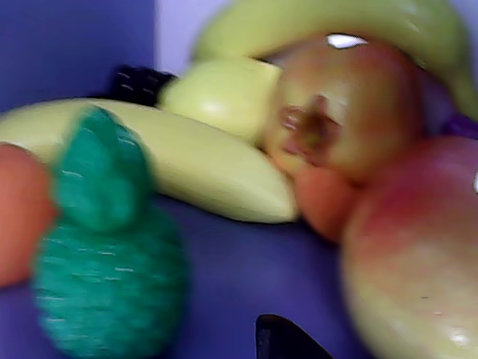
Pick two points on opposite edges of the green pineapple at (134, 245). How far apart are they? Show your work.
True span ≈ 3.5 cm
Edges: (56, 227), (185, 257)
Span in pixels = √((185 − 56)² + (257 − 227)²) = 132 px
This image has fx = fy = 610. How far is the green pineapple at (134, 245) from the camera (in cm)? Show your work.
Depth = focal length × true span / span in pixels = 610 × 3.5 / 132 = 16.2 cm
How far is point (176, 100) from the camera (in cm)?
29.2
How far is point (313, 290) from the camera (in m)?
0.210
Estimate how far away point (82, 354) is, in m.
0.157
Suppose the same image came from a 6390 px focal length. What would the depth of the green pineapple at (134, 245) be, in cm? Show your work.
Depth = focal length × true span / span in pixels = 6390 × 3.5 / 132 = 169.4 cm
